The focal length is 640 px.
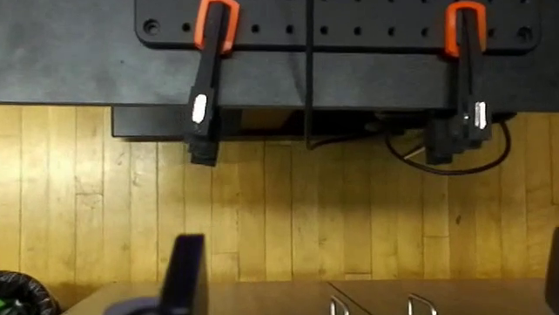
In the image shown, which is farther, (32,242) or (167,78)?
(32,242)

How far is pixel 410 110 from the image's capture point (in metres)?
0.48

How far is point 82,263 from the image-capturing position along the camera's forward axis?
132.0 centimetres

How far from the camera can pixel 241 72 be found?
1.561ft

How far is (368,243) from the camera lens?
54.84 inches

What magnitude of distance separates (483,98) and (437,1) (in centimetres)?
8.4

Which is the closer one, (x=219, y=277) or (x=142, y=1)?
(x=142, y=1)

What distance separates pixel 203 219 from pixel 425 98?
0.93 metres

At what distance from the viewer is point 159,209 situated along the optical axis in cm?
134.9

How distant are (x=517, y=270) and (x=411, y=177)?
31.3 centimetres

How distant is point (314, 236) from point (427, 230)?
0.25 metres

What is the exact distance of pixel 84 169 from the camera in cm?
133.9

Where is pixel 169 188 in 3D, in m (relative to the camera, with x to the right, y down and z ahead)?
(-0.236, 0.068, 1.356)

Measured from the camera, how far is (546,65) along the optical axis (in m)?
0.49

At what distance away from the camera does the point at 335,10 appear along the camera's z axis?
19.00 inches

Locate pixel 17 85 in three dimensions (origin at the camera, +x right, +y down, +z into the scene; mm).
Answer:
(-193, -52, 468)

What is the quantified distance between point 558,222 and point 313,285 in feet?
2.00

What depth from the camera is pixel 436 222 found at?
141.3 cm

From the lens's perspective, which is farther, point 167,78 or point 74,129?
point 74,129

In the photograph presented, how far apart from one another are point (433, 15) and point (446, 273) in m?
1.02

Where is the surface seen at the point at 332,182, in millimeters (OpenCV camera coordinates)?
(114, 56, 1397)
